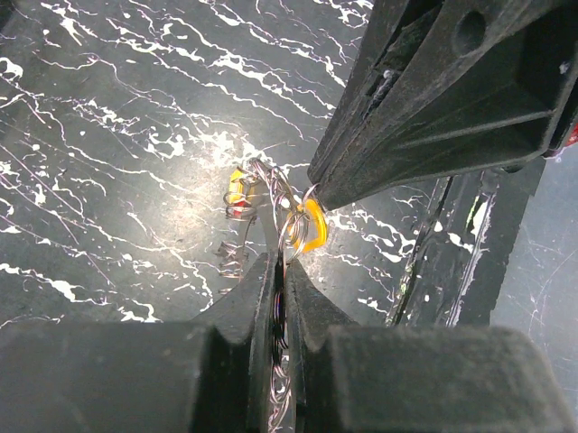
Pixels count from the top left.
The spot at pixel [65, 207] vs the spot at pixel [343, 102], which is nearer the lens? -> spot at pixel [343, 102]
What's the distance to the spot at pixel [55, 202] from the camera position? Give it in cm. A rough figure will do. Number only. -> 37
Which is further off, the spot at pixel [378, 59] or the spot at pixel [365, 207]? -> spot at pixel [365, 207]
How far does the spot at pixel [343, 102] sit from the spot at pixel [378, 59]? Give it in cm. A rough figure will do. Number only. -> 2
Let me know the depth of the spot at pixel [388, 270]. Give it in cm. A rough figure will do. Number only. -> 44
